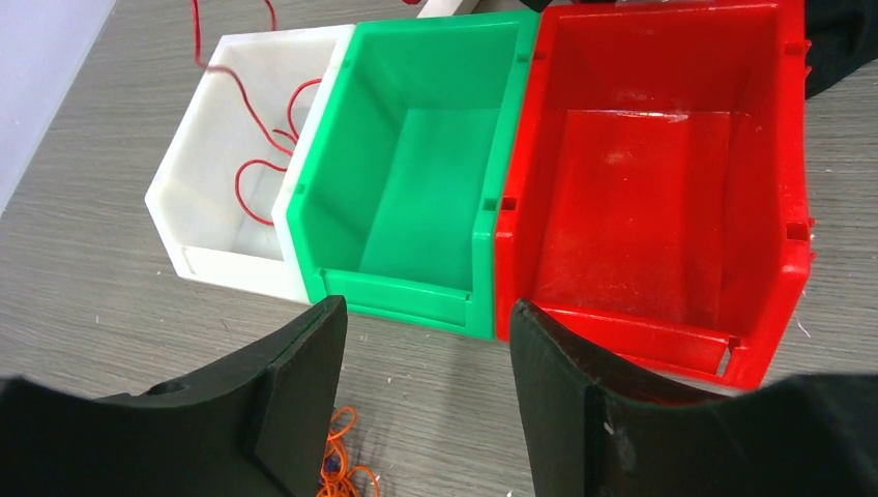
the green bin at (414, 186) left/right of gripper ... Left.
gripper advance needed to reach the green bin at (414, 186) ... 6 inches.
